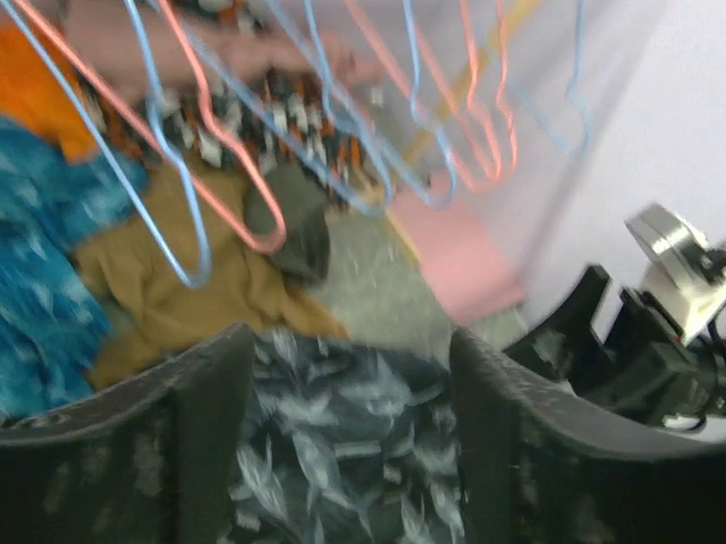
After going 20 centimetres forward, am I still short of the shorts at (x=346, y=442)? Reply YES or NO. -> NO
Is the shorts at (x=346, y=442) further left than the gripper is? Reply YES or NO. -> YES
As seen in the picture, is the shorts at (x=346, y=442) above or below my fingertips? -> below
